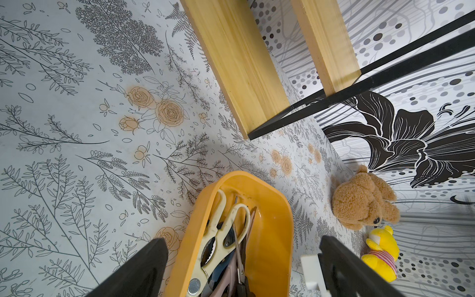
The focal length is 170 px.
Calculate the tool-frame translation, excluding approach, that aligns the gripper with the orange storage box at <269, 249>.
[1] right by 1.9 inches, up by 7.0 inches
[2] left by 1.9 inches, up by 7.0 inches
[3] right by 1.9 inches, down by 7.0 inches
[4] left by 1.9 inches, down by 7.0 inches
3
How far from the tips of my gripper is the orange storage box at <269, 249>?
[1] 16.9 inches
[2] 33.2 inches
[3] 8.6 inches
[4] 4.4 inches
3
